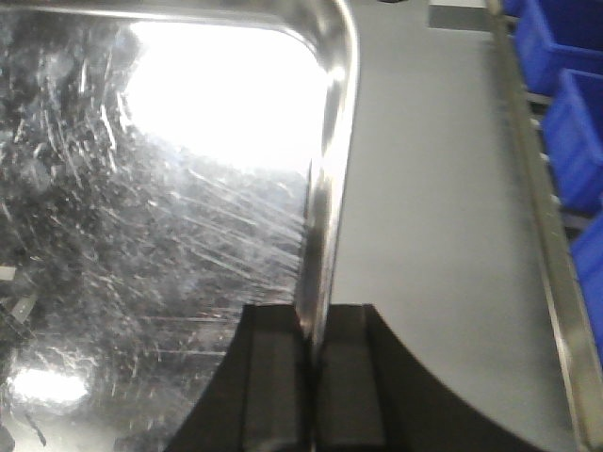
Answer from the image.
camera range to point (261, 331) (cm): 9.8
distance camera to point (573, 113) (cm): 99.4
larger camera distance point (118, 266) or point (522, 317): point (522, 317)
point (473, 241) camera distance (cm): 140.5
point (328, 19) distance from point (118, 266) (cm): 11.6
